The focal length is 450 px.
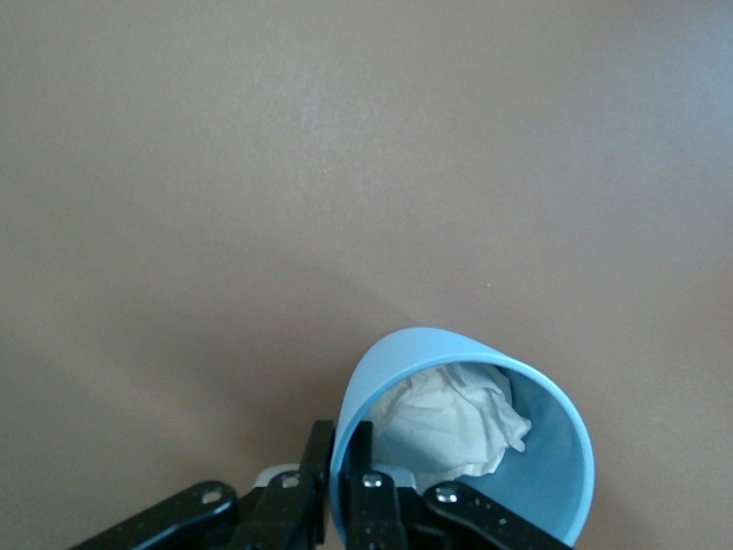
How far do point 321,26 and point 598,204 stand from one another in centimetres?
16.8

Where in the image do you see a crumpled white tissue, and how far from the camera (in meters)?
(451,418), 0.166 meters

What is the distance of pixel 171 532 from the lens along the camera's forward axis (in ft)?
0.318

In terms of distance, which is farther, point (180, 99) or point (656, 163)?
point (656, 163)

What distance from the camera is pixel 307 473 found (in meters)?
0.124

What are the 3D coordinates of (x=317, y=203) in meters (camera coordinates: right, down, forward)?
(-0.026, -0.038, 0.221)

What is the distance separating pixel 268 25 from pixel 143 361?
17.5 centimetres

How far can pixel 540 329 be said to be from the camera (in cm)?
23.4

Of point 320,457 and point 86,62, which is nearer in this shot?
point 320,457

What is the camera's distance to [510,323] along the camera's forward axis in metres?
0.233

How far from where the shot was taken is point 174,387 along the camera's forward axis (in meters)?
0.221

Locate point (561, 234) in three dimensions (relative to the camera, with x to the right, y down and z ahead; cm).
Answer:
(10.1, -2.4, 23.3)

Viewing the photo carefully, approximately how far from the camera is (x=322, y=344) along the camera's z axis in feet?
0.741

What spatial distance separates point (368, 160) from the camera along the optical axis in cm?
22.2

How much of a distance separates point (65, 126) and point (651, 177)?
0.295 m

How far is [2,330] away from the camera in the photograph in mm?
212
